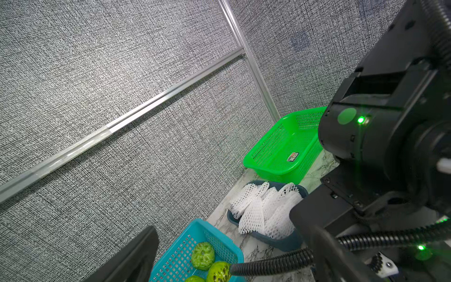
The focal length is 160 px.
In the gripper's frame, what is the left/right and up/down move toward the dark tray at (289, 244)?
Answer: Move the gripper 13.0 centimeters right and 25.8 centimeters down.
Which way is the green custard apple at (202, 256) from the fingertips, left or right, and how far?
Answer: Approximately 7.6 centimeters left.
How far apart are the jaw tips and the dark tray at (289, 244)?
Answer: That's about 32.9 centimeters.
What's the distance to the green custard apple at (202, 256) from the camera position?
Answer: 43.0 centimeters.
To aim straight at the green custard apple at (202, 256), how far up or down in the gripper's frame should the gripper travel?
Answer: Approximately 36.5 centimeters down.
